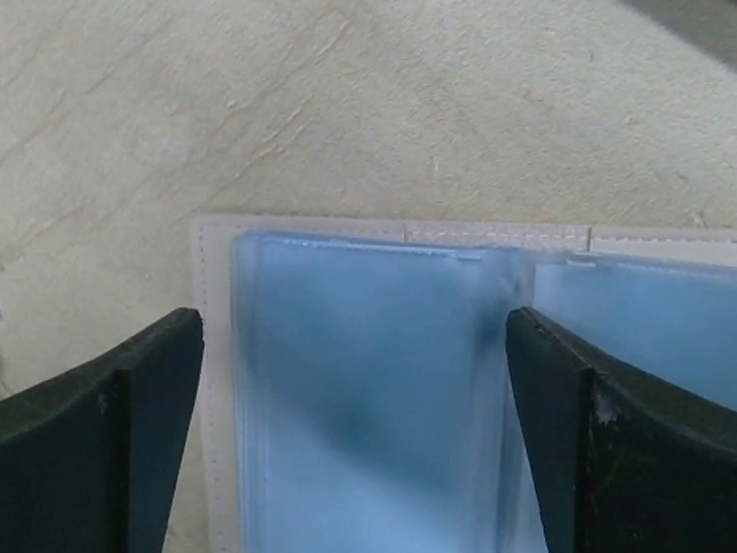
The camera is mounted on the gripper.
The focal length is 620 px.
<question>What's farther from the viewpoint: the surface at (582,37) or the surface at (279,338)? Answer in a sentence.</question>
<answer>Out of the surface at (582,37) and the surface at (279,338), the one further from the camera is the surface at (279,338).</answer>
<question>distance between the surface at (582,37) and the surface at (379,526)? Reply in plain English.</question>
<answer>Straight-line distance, the surface at (582,37) to the surface at (379,526): 13.6 cm.</answer>
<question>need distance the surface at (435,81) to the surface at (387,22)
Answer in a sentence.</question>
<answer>In the real scene, the surface at (435,81) and the surface at (387,22) are separated by 1.8 cm, point to point.</answer>
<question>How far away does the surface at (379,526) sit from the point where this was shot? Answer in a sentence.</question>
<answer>The surface at (379,526) is at a depth of 17.4 cm.</answer>
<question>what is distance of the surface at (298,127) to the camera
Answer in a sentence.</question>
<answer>The distance between the camera and the surface at (298,127) comes out to 15.7 cm.</answer>
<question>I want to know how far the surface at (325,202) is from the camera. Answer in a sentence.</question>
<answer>From the lens, the surface at (325,202) is about 15.9 cm away.</answer>
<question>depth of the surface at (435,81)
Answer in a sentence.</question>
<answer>The z-distance from the camera to the surface at (435,81) is 14.7 cm.</answer>
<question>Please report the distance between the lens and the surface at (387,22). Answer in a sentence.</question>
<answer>Along the camera's viewing axis, the surface at (387,22) is 14.7 cm out.</answer>
